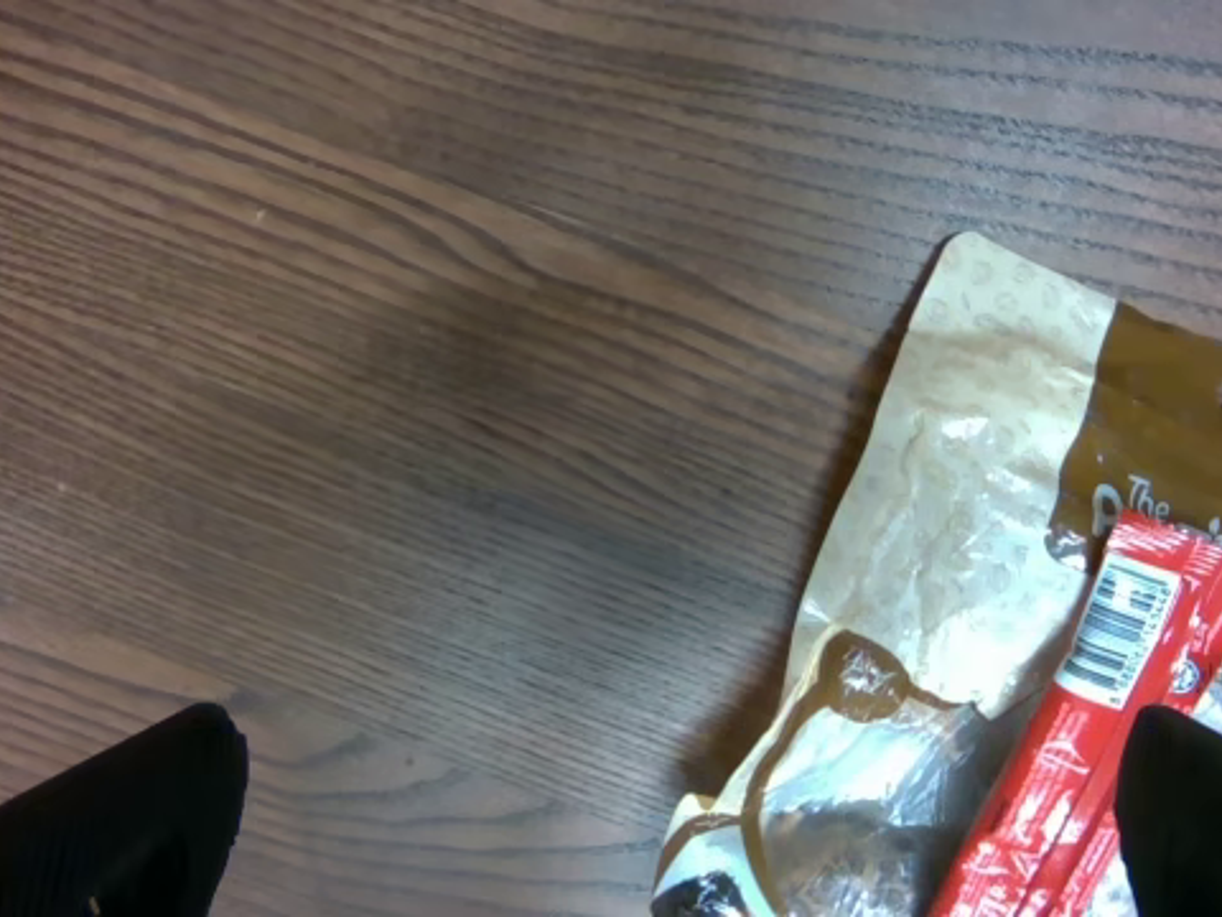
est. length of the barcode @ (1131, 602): 32 millimetres.
